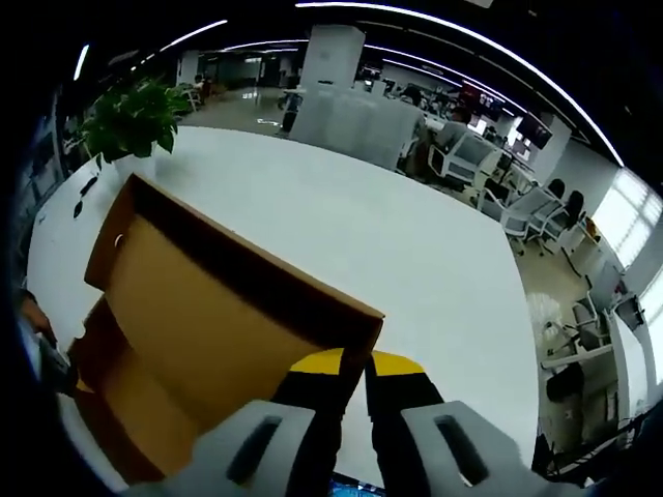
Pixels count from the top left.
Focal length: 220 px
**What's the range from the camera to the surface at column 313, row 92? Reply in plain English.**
Roughly 71.9 centimeters.

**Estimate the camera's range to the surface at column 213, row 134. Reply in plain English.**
I'd say 75.0 centimeters.

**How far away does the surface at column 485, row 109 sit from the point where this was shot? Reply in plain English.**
It's 196.3 centimeters away.

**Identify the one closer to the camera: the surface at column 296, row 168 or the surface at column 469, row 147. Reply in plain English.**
The surface at column 296, row 168, I think.

